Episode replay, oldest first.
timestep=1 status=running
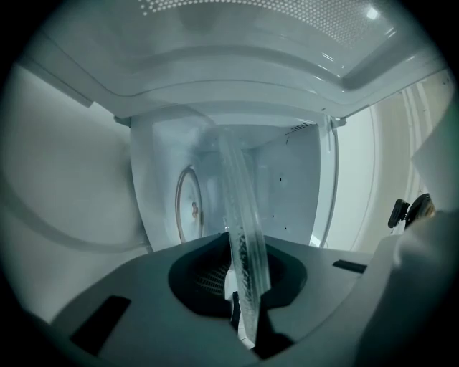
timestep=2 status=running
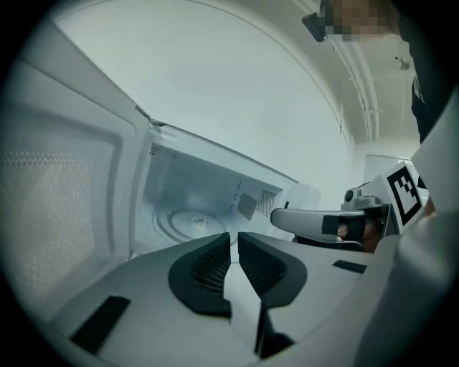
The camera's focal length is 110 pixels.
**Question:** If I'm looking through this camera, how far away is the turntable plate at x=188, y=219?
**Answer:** Depth: 31.5 cm.

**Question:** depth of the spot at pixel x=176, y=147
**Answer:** 15.3 cm, roughly.

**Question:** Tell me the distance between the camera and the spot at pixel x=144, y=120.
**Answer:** I'd say 10.6 cm.

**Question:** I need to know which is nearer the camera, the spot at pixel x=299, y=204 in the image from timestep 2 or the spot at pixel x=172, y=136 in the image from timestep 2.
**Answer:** The spot at pixel x=172, y=136 in the image from timestep 2 is the nearer one.

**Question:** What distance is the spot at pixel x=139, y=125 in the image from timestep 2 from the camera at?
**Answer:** The depth is 10.1 cm.

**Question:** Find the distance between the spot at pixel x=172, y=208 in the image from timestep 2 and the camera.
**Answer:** Roughly 32.8 cm from the viewpoint.

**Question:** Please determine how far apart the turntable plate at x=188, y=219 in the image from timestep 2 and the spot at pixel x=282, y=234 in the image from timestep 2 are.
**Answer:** Close to 27.9 cm.

